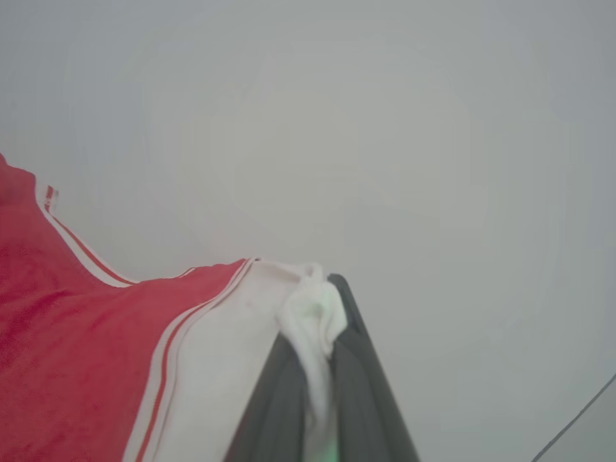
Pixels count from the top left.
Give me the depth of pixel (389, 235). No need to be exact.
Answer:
about 16 in
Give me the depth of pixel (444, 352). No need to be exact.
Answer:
about 16 in
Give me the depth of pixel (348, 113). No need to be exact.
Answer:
about 15 in
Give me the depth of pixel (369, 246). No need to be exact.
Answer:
about 16 in
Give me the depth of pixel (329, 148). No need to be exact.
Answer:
about 16 in
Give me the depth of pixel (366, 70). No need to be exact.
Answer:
about 15 in
